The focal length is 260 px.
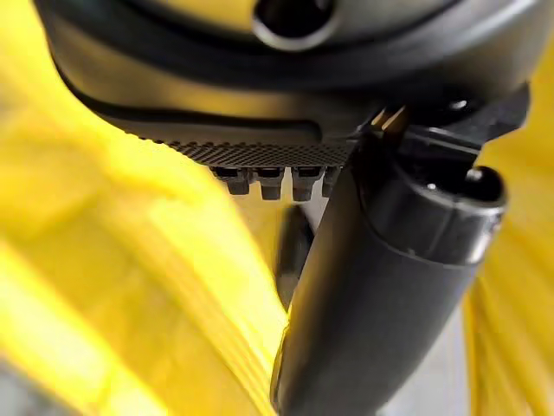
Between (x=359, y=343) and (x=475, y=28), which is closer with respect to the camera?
(x=475, y=28)

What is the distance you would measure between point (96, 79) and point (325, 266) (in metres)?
0.064

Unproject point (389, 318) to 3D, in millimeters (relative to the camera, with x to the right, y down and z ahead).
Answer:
(24, 24, 63)

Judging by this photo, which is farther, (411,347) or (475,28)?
(411,347)

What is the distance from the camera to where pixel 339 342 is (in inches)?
2.78

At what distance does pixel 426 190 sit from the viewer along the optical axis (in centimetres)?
5.0

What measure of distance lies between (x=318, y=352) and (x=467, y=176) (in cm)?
5.9

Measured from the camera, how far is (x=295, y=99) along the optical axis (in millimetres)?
48

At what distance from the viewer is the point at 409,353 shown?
0.068m

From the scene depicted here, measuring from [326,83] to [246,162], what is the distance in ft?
0.136

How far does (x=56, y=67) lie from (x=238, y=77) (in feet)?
0.120

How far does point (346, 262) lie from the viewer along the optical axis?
2.51 inches

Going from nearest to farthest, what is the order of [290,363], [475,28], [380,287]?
[475,28], [380,287], [290,363]

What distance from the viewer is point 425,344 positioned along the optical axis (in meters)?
0.067

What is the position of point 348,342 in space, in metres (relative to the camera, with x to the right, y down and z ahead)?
(0.015, 0.033, 0.069)

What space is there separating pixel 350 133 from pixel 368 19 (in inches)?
0.88

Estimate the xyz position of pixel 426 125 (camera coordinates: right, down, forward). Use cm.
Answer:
(2.6, -1.8, 5.1)

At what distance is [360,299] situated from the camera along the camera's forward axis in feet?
0.208

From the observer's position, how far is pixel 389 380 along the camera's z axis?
7.4cm

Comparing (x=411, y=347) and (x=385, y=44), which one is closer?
(x=385, y=44)

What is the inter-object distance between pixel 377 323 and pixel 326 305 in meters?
0.013

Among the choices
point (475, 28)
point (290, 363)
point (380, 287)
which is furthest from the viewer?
point (290, 363)

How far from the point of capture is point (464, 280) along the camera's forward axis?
58mm
